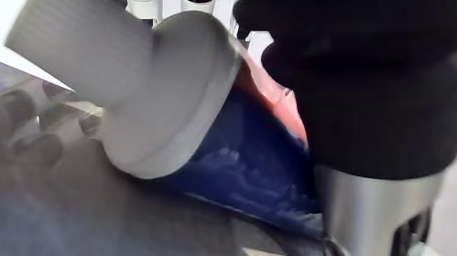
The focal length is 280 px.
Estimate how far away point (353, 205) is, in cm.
6.7
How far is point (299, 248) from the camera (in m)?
0.086
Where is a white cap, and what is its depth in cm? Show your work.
Location: (162, 81)
Edge pixels: (21, 13), (213, 118)
Span in pixels = sqrt((213 - 21)^2 + (118 - 13)^2) = 219 px
Physical span: about 4.4 cm
Distance = focal length * physical span / span in pixels = 280 * 4.4 / 219 = 5.6 cm
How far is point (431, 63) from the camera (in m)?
0.046
